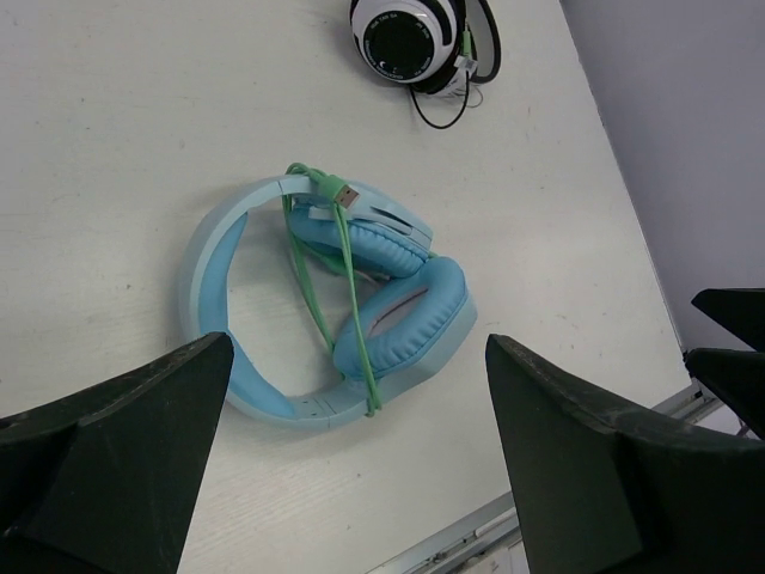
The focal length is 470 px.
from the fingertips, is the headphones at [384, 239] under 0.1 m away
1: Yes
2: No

2

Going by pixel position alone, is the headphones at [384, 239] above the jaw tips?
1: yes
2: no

1

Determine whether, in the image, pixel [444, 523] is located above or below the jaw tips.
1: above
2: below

2

